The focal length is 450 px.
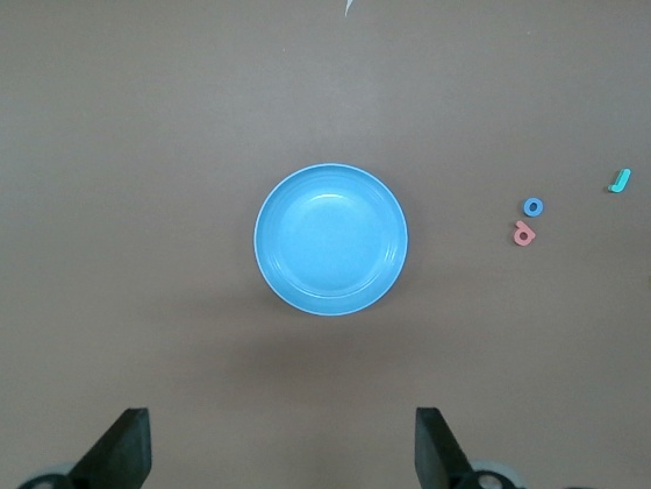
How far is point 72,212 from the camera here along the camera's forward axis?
1.939 feet

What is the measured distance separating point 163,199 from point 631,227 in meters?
0.63

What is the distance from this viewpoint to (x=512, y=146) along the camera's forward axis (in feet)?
1.94

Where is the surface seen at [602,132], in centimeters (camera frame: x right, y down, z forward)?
(36.0, -14.6, 59.2)

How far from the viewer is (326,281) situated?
0.60 m

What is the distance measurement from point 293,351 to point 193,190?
10.12 inches

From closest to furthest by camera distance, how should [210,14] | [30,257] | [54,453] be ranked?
[210,14] < [30,257] < [54,453]

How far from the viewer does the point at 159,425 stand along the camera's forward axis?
635 mm

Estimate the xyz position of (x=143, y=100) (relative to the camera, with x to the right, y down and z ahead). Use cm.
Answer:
(-23.5, -18.5, 57.3)

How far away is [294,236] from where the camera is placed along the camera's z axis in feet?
1.96

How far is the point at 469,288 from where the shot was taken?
0.62m

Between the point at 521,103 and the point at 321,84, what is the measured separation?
25.8cm

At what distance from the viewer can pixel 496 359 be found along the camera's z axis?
0.63m

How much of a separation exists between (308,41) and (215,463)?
597 millimetres

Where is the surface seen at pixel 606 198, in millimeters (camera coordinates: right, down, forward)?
(373, -61, 605)

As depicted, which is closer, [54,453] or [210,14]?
[210,14]

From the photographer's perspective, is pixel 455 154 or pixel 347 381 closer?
pixel 455 154

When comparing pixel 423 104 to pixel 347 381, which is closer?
pixel 423 104

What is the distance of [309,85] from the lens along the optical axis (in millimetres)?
576

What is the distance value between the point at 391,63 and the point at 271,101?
160mm

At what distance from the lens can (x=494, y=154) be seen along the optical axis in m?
0.59

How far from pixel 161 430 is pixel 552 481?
22.62 inches

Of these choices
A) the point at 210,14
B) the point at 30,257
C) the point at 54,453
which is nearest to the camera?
the point at 210,14
